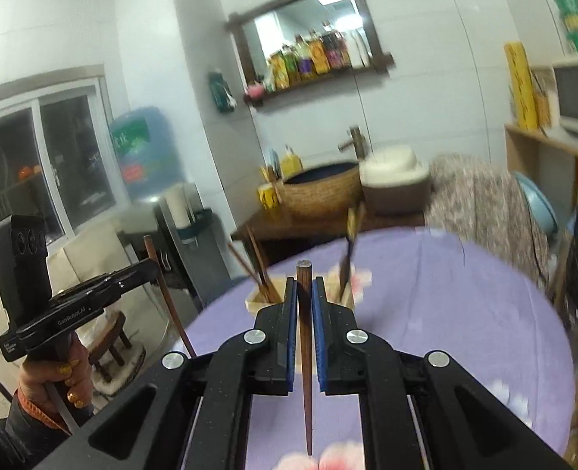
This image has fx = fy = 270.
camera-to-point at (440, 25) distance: 76.1 centimetres
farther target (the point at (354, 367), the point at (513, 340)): the point at (513, 340)
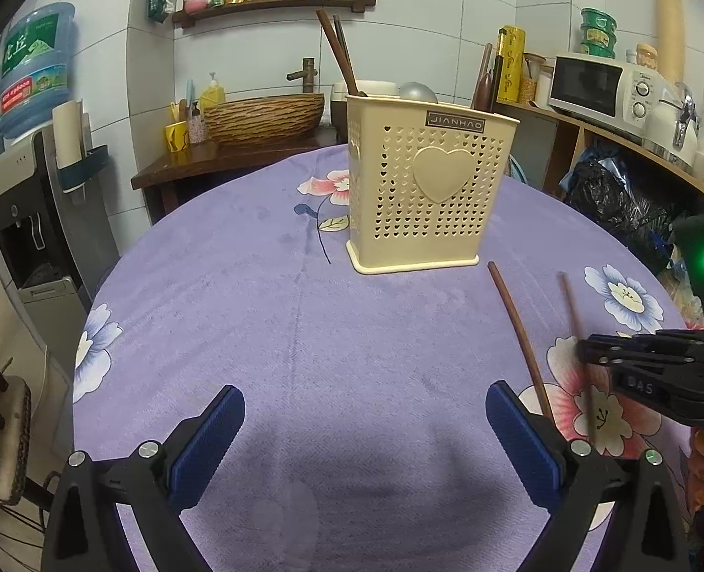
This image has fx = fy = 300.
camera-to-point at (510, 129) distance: 20.5 centimetres
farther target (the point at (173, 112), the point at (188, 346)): the point at (173, 112)
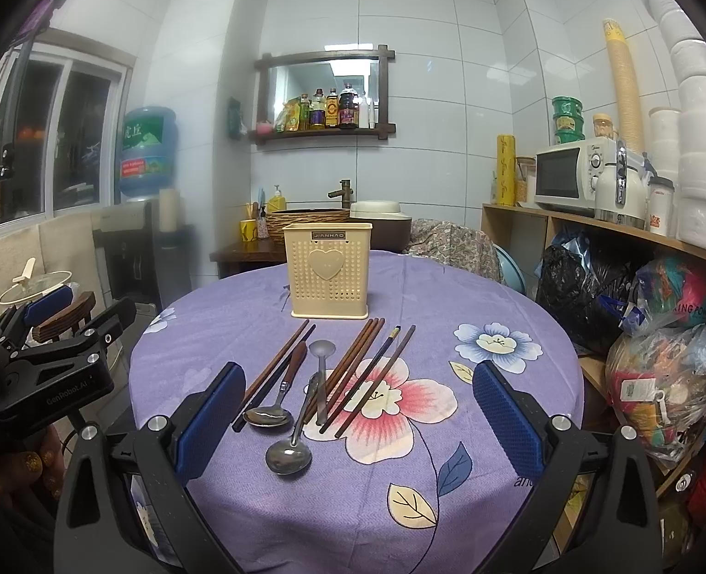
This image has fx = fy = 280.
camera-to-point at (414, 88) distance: 122.1 centimetres
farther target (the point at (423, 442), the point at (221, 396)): the point at (423, 442)
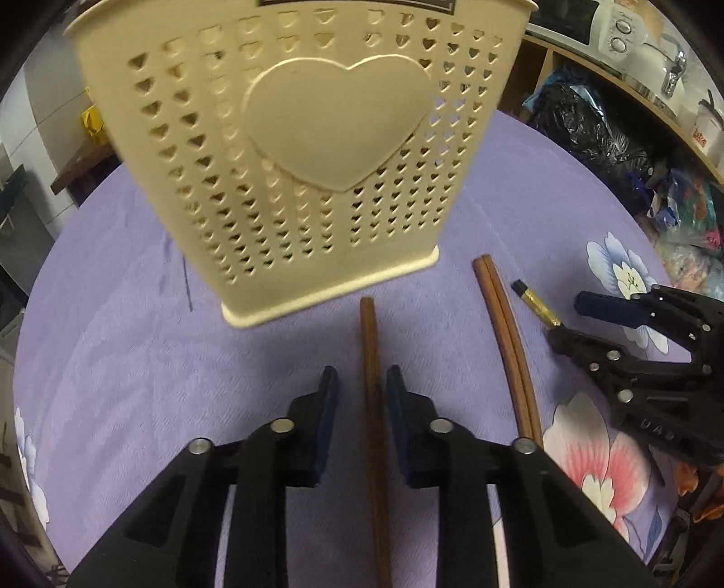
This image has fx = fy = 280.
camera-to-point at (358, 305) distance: 15.0 centimetres
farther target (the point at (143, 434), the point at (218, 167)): the point at (143, 434)
